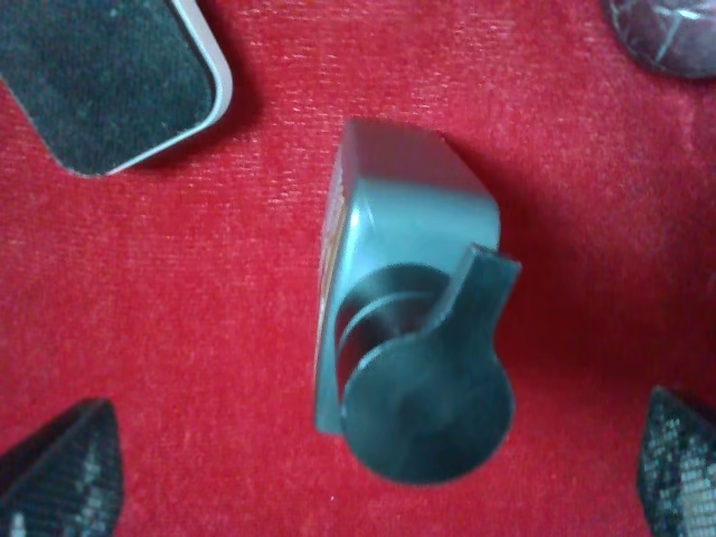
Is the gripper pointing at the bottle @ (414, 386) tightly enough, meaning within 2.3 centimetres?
yes

